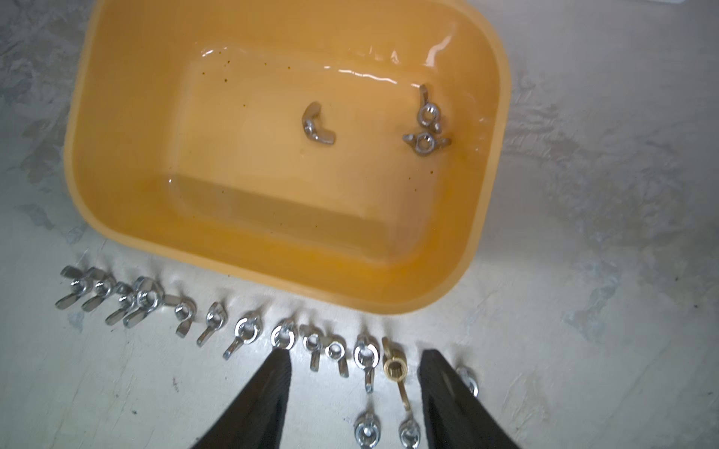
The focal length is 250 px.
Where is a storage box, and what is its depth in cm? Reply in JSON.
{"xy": [128, 163], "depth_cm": 18.1}
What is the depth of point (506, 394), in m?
0.196
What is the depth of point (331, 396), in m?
0.208
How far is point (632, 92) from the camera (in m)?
0.189
